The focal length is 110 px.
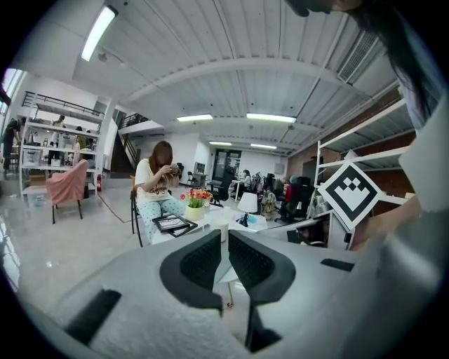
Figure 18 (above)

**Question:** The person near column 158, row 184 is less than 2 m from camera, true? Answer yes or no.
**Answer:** yes

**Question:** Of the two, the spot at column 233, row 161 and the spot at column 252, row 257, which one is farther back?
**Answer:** the spot at column 233, row 161

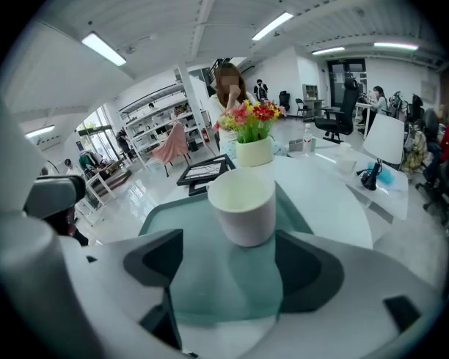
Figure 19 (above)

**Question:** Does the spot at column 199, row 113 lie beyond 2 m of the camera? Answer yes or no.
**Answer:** yes

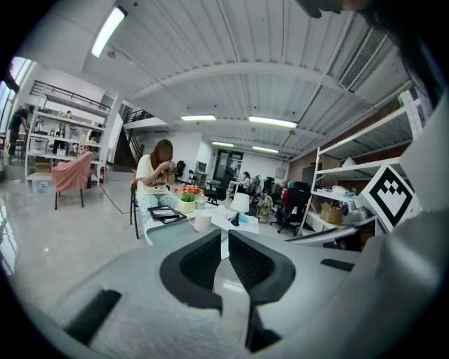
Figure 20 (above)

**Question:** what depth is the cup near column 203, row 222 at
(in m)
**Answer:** 0.47 m

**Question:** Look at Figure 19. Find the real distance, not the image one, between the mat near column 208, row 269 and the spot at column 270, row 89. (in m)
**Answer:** 5.66 m

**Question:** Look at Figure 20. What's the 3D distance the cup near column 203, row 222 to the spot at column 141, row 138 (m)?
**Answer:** 7.65 m

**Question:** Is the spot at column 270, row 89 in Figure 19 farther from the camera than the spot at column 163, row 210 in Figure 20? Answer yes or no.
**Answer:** yes

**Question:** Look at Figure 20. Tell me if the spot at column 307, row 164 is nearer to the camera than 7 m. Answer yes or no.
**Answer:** yes

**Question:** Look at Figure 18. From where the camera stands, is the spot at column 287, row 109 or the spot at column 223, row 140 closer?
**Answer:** the spot at column 287, row 109

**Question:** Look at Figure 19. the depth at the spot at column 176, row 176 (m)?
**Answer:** 2.09 m

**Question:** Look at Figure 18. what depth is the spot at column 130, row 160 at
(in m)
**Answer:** 4.67 m

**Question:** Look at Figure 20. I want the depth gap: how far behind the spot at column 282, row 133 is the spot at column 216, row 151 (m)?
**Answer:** 2.00 m

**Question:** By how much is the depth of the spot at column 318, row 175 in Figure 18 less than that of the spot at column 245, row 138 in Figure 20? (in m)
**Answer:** 3.15 m

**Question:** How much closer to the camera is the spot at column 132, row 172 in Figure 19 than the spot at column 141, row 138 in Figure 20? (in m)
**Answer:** 2.26 m

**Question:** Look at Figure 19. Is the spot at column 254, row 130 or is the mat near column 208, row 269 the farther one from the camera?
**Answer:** the spot at column 254, row 130

